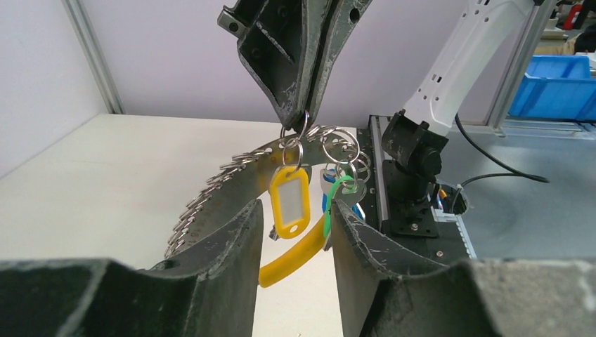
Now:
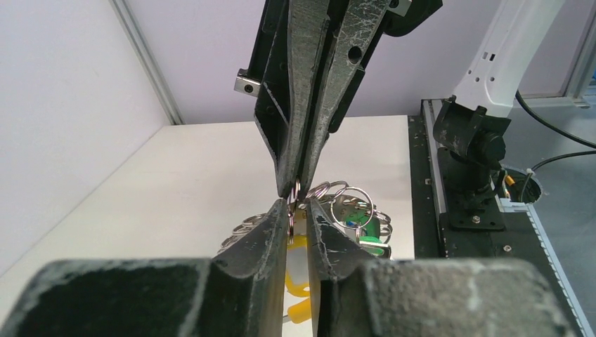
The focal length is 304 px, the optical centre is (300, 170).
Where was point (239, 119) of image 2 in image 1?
[185, 115]
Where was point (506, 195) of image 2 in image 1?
[439, 207]
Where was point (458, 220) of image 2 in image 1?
[399, 226]
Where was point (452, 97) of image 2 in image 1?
[402, 110]
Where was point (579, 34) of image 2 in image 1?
[500, 74]
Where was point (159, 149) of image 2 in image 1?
[92, 137]
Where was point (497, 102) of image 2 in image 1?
[438, 120]
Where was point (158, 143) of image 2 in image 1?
[92, 131]
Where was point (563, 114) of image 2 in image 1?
[485, 140]
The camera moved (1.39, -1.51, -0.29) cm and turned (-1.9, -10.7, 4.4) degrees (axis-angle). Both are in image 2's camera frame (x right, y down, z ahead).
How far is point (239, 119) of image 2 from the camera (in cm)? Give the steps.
In image 1: (185, 115)
Lens distortion: small
With the camera's turn undone = (185, 115) rotated by (1.9, 10.7, -4.4) degrees = (242, 114)
Shift in y = 114 - 119 = -5 px, too small to triangulate
Depth by eye ~ 91.1 cm
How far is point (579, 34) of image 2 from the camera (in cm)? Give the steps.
In image 1: (500, 74)
Lens distortion: small
With the camera's turn undone = (500, 74) rotated by (1.9, 10.7, -4.4) degrees = (587, 26)
Shift in x = 587 - 579 = 8 px, too small to triangulate
Depth by eye ~ 58.5 cm
